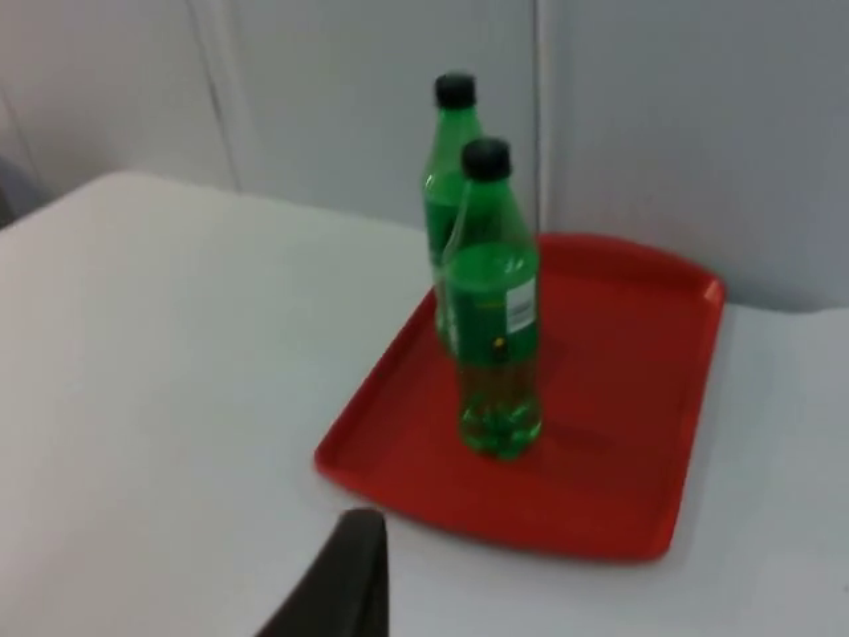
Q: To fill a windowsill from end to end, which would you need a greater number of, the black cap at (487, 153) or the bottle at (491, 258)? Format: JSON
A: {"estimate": "the black cap"}
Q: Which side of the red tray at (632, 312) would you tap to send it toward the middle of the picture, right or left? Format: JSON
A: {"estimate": "right"}
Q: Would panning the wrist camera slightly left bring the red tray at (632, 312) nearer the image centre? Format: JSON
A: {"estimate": "no"}
